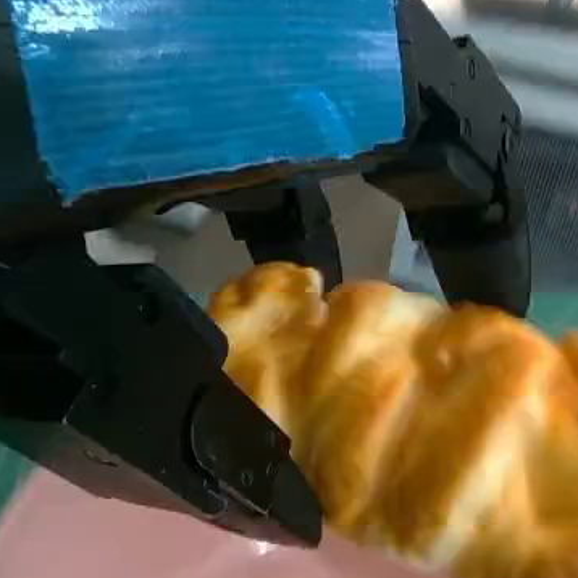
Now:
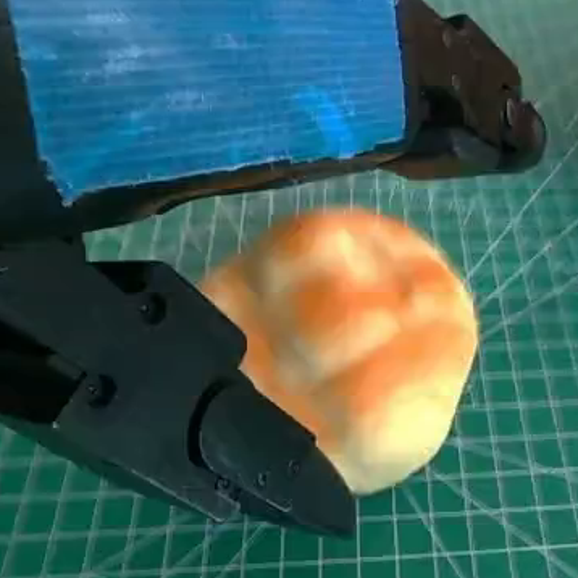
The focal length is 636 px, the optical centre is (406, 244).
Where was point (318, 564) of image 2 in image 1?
out of view
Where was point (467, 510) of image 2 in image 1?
out of view
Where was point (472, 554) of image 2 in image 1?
out of view
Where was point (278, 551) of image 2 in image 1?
out of view
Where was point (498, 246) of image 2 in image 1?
out of view
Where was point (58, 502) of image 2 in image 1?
out of view
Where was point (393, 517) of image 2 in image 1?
out of view
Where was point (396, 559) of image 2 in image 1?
out of view
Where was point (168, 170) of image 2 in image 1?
on the gripper
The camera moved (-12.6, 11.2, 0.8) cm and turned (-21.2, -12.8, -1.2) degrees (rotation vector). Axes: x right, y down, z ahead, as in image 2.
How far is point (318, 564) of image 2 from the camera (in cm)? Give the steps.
Match in image 1: out of view, so can't triangulate
Depth ~ 15.6 cm
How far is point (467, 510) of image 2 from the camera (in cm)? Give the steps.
Match in image 1: out of view, so can't triangulate
Depth ~ 16.5 cm
